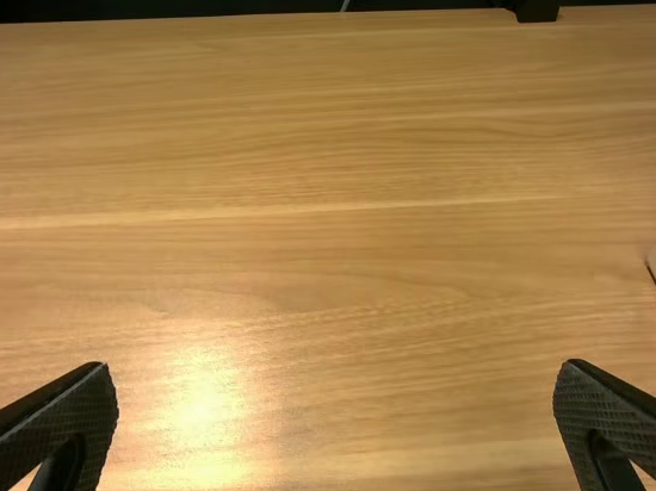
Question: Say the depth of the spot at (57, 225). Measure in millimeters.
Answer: In camera coordinates, the spot at (57, 225) has a depth of 301 millimeters.

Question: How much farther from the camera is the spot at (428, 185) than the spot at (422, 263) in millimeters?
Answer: From the viewpoint, the spot at (428, 185) is farther than the spot at (422, 263) by approximately 51 millimeters.

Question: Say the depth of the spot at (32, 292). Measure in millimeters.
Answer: The camera depth at the spot at (32, 292) is 263 millimeters.

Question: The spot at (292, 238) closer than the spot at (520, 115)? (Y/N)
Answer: Y

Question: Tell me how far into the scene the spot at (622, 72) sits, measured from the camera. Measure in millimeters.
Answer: Relative to the camera, the spot at (622, 72) sits at a depth of 439 millimeters.

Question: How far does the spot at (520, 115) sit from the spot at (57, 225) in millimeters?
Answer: The vector from the spot at (57, 225) to the spot at (520, 115) has a length of 362 millimeters.

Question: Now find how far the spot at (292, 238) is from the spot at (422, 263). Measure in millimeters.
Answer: The segment joining the spot at (422, 263) and the spot at (292, 238) has a length of 80 millimeters.

